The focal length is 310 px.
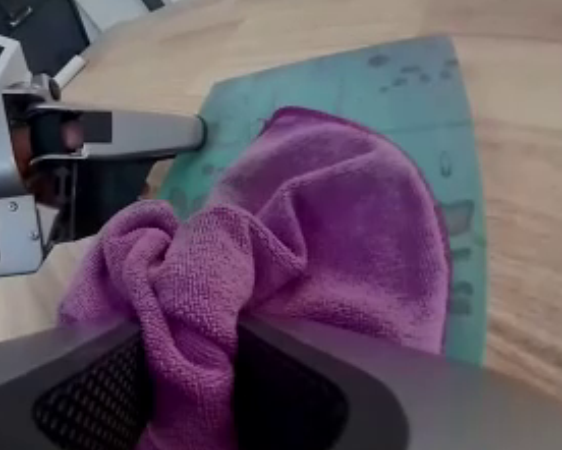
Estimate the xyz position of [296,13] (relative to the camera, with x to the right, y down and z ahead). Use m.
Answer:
(0.028, -0.237, 0.303)

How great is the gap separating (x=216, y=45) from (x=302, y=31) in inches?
5.07

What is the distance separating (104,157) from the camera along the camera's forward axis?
0.15 metres

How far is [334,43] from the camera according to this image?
0.25 metres

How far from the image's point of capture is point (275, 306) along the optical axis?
11.3 cm

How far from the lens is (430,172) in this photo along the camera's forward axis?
12.4 centimetres

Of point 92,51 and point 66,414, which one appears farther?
point 92,51

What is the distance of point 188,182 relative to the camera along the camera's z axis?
7.11 inches

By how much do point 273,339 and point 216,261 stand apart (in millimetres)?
29

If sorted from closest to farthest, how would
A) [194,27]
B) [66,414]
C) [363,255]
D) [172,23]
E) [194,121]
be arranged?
1. [66,414]
2. [363,255]
3. [194,121]
4. [194,27]
5. [172,23]

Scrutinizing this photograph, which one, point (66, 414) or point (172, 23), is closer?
point (66, 414)

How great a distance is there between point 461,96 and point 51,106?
21.0cm

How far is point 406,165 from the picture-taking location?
124 millimetres

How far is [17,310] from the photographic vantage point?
233 mm

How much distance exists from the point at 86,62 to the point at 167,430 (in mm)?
916

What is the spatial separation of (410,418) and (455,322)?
8.2 centimetres

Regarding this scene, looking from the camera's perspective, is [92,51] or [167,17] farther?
[92,51]

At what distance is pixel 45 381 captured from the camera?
5.0 centimetres

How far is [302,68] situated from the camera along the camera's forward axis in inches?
7.36

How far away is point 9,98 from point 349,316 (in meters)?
0.19

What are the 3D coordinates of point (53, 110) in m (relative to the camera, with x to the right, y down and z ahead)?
(-0.123, -0.060, 0.129)

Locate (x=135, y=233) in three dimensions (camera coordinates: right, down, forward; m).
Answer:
(-0.051, 0.004, 0.101)

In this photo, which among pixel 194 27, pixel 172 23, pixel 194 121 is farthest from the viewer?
pixel 172 23
